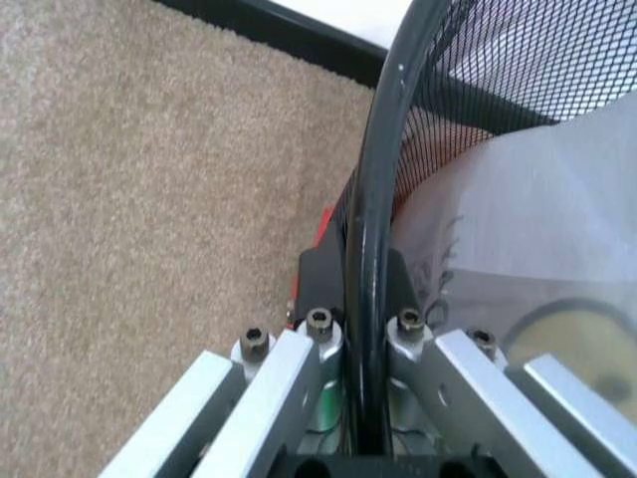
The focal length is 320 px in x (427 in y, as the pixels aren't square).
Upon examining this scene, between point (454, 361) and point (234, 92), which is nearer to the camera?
point (454, 361)

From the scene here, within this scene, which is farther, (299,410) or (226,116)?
(226,116)

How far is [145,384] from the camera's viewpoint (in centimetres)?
31.0

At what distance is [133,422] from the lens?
0.302 m

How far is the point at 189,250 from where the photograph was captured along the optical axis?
0.343 m

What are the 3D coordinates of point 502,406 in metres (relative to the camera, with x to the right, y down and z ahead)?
(0.038, 0.025, 0.065)

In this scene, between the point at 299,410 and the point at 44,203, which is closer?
the point at 299,410

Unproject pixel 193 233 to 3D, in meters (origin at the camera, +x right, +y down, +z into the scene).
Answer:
(-0.131, -0.006, 0.347)

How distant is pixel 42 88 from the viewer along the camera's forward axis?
341 mm

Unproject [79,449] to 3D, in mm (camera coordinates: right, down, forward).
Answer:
(-213, 141, 289)

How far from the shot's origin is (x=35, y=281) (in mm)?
306

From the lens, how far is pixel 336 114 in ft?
1.354

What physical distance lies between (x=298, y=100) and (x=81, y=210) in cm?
25.6

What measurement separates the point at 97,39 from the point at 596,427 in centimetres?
47.2

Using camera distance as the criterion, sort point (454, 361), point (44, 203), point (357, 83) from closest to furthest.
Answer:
point (454, 361) → point (44, 203) → point (357, 83)

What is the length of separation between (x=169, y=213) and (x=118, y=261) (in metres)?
0.060

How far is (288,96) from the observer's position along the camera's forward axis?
40.3cm

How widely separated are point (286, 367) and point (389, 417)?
0.039 m

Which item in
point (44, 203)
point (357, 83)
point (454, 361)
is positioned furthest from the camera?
point (357, 83)

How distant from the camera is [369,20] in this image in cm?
35.6

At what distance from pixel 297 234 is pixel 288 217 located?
0.018 m

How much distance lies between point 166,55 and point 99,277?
8.03 inches

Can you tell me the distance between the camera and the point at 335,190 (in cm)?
39.3
